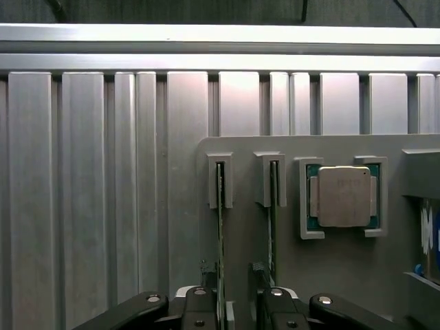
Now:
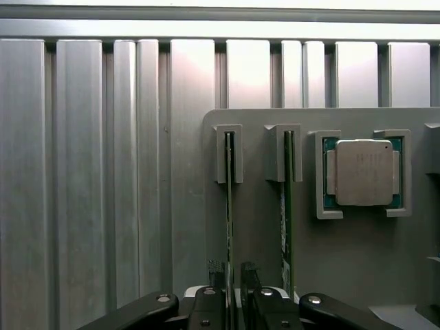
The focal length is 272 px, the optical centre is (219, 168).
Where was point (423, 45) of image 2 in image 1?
[401, 75]
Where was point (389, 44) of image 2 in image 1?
[370, 75]
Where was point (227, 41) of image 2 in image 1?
[220, 73]
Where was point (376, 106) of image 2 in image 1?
[357, 132]
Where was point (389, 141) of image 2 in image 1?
[367, 167]
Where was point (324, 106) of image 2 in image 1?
[309, 132]
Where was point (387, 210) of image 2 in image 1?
[365, 231]
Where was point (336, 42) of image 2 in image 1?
[321, 73]
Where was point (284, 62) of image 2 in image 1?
[272, 91]
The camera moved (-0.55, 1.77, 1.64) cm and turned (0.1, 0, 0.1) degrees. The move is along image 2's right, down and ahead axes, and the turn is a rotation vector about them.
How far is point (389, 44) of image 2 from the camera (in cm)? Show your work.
In image 1: (370, 75)
Lens distortion: small
Without the rotation = (370, 75) rotated by (-0.1, 0, -0.1) degrees = (370, 75)
Disparity in y = 75 − 44 = 31 px
Pixels from centre = 75 − 168 = -93 px
Depth = (focal length × move down − pixels from centre × move ahead) / disparity = (272 × 1.77 − (-93) × 1.64) / 31 = (481.44 − (-152.52)) / 31 = 633.96 / 31 = 20.5 cm
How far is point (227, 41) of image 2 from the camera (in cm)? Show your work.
In image 1: (220, 73)
Lens distortion: small
Without the rotation = (220, 73) rotated by (-0.1, 0, -0.1) degrees = (220, 74)
Disparity in y = 74 − 41 = 33 px
Pixels from centre = 74 − 168 = -94 px
Depth = (focal length × move down − pixels from centre × move ahead) / disparity = (272 × 1.77 − (-94) × 1.64) / 33 = (481.44 − (-154.16)) / 33 = 635.6 / 33 = 19.3 cm
